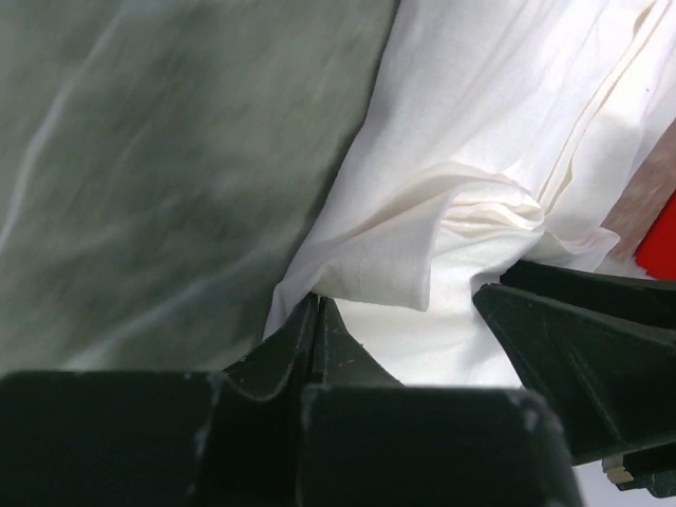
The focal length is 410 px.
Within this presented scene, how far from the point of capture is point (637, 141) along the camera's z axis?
0.225 metres

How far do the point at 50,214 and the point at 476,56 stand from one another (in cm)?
13.2

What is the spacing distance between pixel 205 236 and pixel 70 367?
0.052 m

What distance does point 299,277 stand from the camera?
13.6 cm

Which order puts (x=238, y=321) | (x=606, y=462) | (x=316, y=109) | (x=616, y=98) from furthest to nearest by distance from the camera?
(x=616, y=98), (x=606, y=462), (x=238, y=321), (x=316, y=109)

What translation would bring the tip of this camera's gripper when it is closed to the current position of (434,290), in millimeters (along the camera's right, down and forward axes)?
(50, -2, 36)

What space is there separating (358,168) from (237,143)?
0.040 meters

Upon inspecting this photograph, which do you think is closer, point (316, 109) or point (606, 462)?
point (316, 109)

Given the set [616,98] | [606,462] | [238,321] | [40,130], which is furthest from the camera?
[616,98]

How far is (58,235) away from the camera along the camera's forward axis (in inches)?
3.74

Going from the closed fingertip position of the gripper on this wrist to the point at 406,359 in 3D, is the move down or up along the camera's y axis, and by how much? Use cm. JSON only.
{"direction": "down", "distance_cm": 3.1}

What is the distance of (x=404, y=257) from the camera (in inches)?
5.95

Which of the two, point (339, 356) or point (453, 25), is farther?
point (453, 25)

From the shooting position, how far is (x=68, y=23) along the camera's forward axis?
0.256 ft

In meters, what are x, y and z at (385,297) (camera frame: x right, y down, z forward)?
(0.018, 0.015, 0.156)

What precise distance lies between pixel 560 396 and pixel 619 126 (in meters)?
0.145

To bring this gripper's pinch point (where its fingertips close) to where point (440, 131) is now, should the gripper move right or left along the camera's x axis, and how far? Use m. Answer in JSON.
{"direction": "right", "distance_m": 0.042}

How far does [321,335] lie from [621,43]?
195 mm

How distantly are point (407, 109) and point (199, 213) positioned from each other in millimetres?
71

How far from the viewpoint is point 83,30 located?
8.0 centimetres

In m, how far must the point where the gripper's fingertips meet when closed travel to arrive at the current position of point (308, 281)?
0.016

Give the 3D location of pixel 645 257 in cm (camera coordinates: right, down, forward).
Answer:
(30.6, 0.1, 40.4)

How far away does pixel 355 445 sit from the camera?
1.20 inches

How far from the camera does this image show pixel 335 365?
0.276ft

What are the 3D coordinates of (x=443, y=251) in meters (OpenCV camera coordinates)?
(0.044, -0.002, 0.173)

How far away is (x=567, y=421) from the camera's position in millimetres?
174
